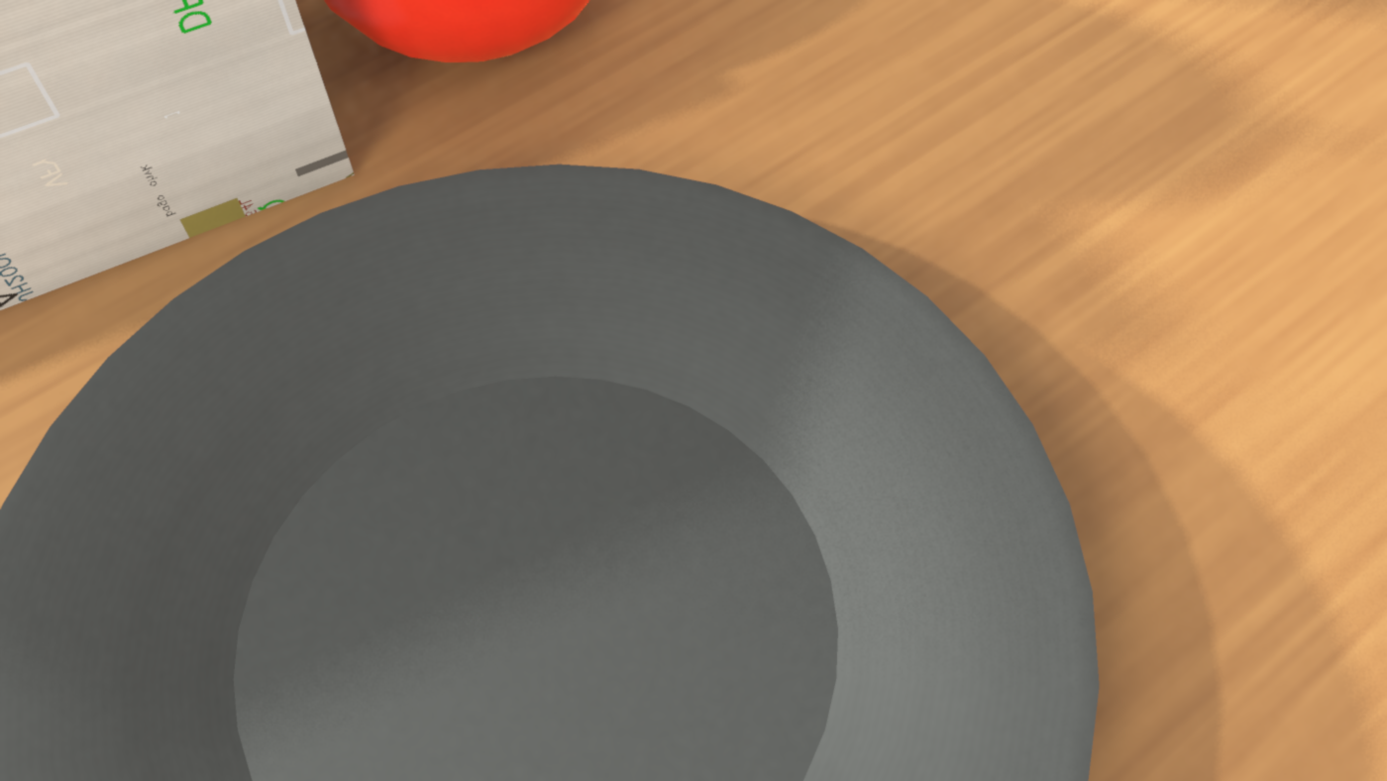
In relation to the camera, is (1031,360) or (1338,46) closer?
(1031,360)

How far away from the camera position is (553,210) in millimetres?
252

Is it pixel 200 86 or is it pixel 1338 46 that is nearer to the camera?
pixel 200 86

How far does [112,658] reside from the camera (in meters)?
0.211

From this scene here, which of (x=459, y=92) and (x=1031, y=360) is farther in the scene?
(x=459, y=92)

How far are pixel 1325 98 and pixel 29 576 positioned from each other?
26.8 cm

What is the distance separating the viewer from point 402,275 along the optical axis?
24.8 cm

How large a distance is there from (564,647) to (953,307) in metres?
0.100

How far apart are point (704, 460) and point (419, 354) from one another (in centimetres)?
5.6

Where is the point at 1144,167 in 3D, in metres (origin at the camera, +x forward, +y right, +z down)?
(0.278, 0.093, -0.046)

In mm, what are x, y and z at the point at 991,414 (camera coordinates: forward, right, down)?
(225, 50, 4)

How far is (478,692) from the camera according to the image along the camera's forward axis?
0.215 m

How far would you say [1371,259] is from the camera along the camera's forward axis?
26.4cm

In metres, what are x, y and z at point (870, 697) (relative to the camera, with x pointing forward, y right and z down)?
(0.211, 0.028, 0.048)

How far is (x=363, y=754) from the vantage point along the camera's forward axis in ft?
0.689

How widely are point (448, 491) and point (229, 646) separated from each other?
1.72 inches

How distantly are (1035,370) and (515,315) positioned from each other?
0.098 m

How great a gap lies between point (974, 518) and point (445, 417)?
0.095m

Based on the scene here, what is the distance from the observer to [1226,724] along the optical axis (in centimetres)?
21.5

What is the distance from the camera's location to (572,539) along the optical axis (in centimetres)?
22.9

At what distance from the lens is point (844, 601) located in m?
0.222
